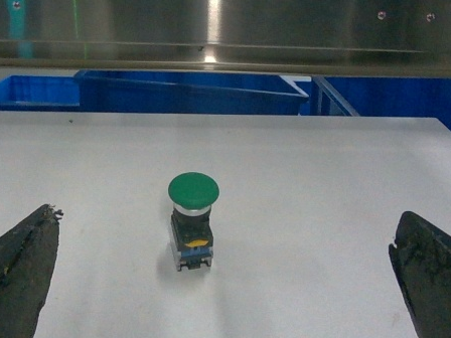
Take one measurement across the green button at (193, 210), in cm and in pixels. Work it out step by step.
Real size ≈ 8.0 cm
Edges: (193, 172), (193, 269)
Size in the image = 269 - 172 = 97 px
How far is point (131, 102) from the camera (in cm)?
82.3
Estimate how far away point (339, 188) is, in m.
0.42
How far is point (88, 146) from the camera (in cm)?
47.4
